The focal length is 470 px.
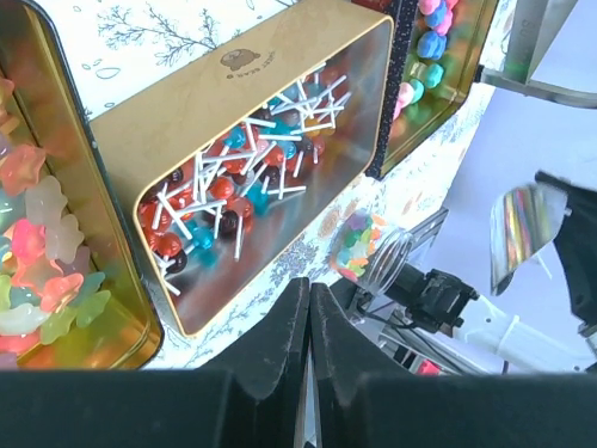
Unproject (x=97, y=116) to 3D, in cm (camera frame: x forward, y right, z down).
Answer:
(20.4, -8.6, -4.6)

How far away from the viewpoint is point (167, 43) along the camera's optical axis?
0.703 feet

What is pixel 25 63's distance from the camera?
5.57 inches

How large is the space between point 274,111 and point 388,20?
82mm

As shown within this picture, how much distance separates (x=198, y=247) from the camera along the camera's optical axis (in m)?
0.287

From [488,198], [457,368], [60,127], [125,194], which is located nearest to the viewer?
[60,127]

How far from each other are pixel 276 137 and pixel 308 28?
66 mm

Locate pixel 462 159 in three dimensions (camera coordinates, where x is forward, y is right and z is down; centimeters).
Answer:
(91.3, 32.3, -12.7)

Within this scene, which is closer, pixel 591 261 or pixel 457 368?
pixel 591 261

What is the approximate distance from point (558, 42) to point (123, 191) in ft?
2.731

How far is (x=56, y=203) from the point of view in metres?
0.193

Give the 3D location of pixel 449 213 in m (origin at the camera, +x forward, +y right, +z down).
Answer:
(0.958, 0.312, -0.022)

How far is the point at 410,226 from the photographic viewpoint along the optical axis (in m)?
0.776

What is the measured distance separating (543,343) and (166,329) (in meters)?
0.519

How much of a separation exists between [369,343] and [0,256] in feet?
0.530

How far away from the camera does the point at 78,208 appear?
0.635ft

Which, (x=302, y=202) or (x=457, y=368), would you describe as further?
(x=457, y=368)

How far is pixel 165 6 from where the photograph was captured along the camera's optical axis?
0.204 m

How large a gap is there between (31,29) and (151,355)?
15.4cm

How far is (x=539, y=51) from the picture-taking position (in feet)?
1.724

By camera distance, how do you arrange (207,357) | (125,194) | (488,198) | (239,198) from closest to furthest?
(125,194) → (239,198) → (207,357) → (488,198)

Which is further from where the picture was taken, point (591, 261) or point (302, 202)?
point (591, 261)

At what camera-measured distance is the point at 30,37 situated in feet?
0.414
